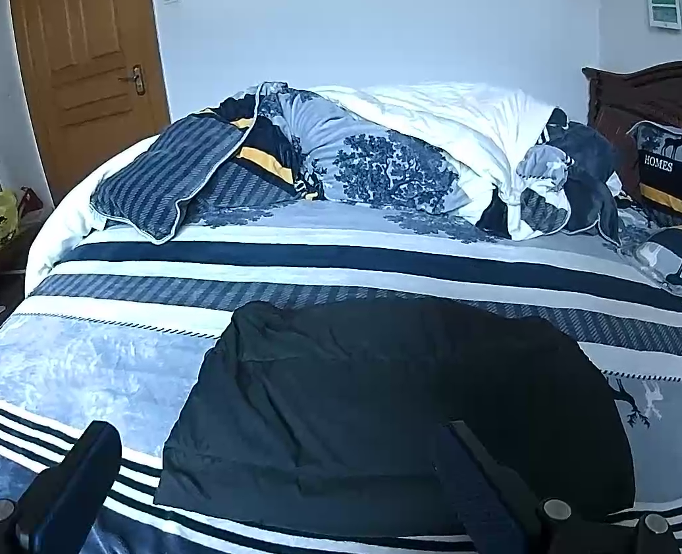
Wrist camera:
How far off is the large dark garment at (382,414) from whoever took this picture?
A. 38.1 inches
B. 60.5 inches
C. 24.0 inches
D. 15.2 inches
D
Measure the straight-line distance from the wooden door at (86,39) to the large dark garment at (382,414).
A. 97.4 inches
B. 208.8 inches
A
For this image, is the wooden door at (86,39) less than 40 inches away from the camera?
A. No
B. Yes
A
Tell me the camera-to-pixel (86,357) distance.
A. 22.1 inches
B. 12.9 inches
A
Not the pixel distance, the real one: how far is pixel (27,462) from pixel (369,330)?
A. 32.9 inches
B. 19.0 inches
B
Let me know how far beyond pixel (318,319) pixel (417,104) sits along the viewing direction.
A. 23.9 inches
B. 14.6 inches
A
